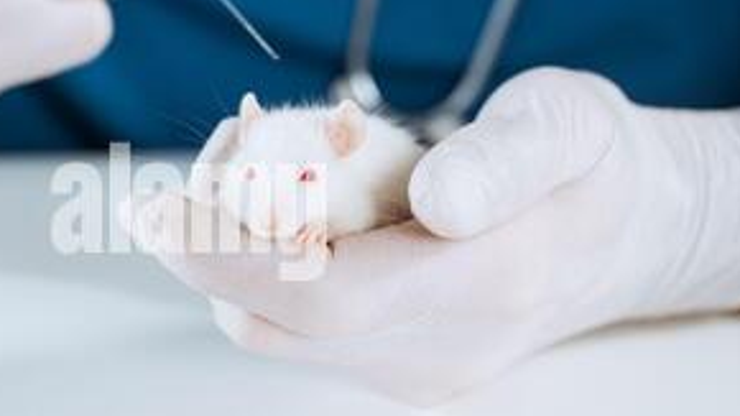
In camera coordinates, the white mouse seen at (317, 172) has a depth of 0.655 m.
